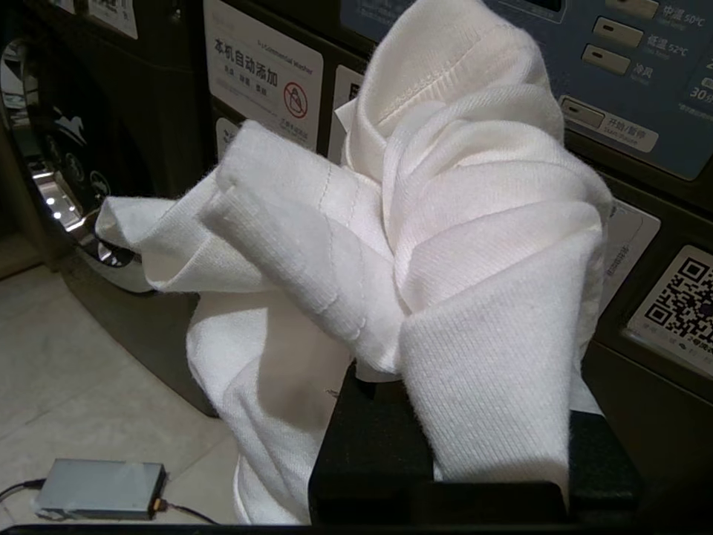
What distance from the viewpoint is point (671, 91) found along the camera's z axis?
25.3 centimetres

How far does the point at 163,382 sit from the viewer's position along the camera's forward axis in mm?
1256

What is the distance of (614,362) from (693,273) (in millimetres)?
105

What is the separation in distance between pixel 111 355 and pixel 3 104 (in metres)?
0.62

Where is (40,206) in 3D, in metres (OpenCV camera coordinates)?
(-0.712, -0.139, 1.160)

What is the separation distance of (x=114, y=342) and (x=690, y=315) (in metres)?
1.35

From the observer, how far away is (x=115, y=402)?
120.8 cm

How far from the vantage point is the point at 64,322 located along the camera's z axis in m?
1.36

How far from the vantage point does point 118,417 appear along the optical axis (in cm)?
118.3

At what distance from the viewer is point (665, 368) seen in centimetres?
34.7

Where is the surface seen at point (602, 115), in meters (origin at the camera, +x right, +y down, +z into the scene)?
(0.152, -0.094, 0.283)

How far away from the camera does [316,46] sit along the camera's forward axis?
40.7cm

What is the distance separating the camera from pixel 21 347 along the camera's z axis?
1.30m

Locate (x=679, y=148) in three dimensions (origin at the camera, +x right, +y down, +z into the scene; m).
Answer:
(0.191, -0.071, 0.265)

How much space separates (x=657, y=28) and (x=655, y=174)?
8.5cm

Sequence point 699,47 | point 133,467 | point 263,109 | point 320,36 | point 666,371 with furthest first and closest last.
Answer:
point 133,467 → point 263,109 → point 320,36 → point 666,371 → point 699,47

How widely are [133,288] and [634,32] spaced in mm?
996

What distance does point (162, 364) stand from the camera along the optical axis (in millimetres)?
1187

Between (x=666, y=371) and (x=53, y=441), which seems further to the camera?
(x=53, y=441)

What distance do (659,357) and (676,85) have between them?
0.666 ft

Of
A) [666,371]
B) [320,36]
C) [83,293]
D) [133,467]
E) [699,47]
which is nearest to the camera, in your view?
[699,47]

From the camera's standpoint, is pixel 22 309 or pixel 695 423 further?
pixel 22 309

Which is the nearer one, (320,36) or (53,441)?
(320,36)
